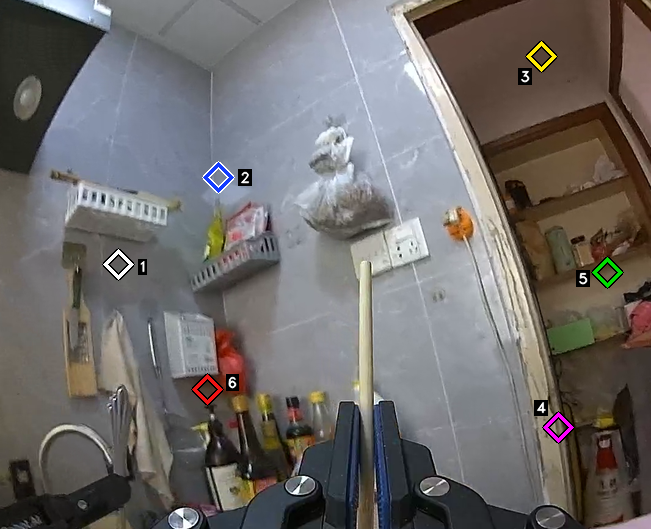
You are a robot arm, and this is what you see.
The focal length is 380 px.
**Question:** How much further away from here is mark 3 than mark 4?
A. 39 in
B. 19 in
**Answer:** A

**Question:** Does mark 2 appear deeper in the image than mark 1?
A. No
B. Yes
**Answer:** B

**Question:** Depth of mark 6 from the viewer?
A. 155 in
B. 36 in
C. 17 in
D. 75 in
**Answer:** B

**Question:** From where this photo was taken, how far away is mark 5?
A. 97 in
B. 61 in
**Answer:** B

